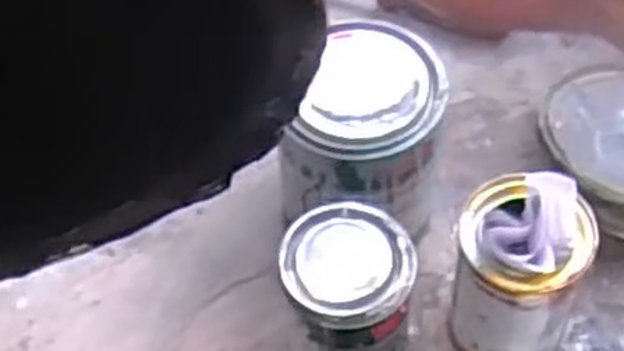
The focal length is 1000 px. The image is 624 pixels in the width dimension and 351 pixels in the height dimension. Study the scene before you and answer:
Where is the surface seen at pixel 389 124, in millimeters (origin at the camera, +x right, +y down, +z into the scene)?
(45, -29, 579)

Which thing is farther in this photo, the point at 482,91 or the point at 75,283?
the point at 482,91

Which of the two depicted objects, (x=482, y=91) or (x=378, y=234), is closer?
(x=378, y=234)

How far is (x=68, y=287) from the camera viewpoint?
67.0cm

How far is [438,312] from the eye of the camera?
65.1 cm

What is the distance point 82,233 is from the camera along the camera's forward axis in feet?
1.04

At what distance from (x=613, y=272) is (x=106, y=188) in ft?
1.46

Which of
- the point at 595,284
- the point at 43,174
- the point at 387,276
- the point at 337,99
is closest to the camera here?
the point at 43,174

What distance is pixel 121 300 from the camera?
2.199ft

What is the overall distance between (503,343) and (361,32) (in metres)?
0.21

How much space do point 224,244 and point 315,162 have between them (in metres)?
0.12

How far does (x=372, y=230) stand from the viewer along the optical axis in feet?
1.76

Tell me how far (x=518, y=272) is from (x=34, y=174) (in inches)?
12.23

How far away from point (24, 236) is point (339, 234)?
0.25 m

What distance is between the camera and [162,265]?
26.94 inches

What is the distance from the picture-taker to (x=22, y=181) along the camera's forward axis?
292 mm

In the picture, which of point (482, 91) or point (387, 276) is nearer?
point (387, 276)

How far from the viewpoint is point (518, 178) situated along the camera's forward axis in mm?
547

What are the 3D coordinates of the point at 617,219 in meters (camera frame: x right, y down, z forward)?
(0.202, 0.029, 0.662)

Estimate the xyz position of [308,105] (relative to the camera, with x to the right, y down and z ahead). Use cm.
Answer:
(-0.2, -4.1, 58.6)

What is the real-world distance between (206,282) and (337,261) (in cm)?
17.2

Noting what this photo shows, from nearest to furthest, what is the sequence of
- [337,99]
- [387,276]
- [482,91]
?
[387,276], [337,99], [482,91]

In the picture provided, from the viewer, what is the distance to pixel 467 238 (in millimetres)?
546
